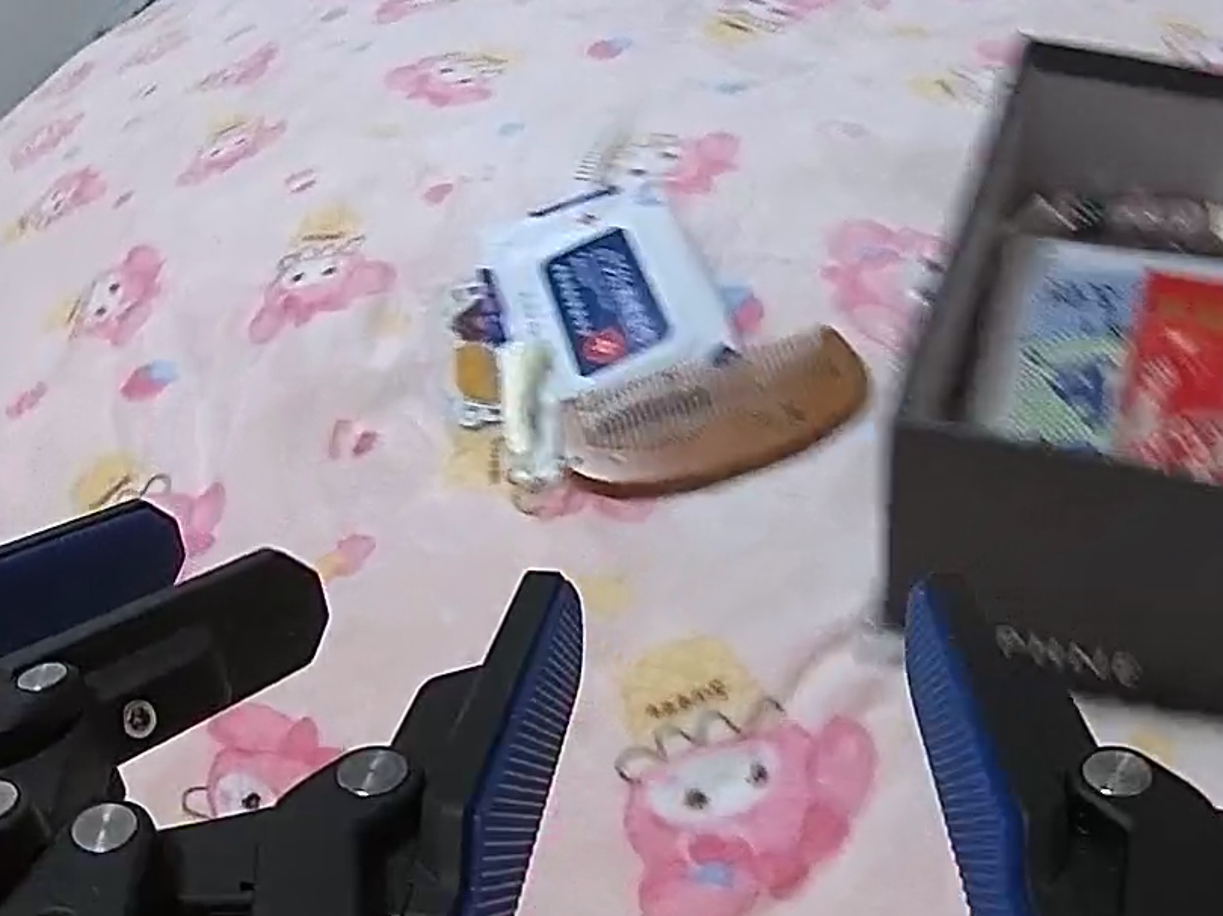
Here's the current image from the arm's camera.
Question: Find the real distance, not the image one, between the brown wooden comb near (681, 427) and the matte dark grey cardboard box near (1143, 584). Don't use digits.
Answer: Nineteen centimetres

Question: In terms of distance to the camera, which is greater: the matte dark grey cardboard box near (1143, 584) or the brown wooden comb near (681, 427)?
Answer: The brown wooden comb

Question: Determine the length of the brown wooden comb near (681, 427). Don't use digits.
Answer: Twelve centimetres

